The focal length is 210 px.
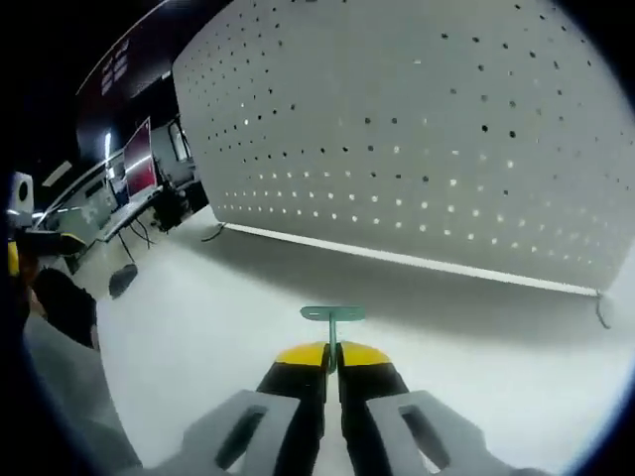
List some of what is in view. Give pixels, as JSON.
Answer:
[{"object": "green hook", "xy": [331, 321]}]

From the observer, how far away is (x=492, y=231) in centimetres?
15.6

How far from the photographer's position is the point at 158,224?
8.928 feet

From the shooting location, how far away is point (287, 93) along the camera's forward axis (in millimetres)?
172

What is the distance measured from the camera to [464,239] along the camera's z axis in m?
0.178

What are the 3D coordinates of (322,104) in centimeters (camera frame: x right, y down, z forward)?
(-0.7, -13.1, 16.6)

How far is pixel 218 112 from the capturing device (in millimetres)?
225

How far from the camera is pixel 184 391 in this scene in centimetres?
13.0

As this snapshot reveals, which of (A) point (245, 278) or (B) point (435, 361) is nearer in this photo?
(B) point (435, 361)

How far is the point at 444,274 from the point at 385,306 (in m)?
0.080

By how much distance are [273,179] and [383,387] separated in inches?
10.00

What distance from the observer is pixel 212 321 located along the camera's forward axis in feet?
0.667

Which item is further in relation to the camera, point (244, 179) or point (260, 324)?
point (244, 179)

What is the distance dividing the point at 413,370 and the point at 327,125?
0.227 meters

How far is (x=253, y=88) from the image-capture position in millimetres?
182

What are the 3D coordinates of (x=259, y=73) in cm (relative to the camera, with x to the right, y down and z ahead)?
(-7.8, -18.9, 16.7)

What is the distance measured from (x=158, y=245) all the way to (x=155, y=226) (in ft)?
11.397
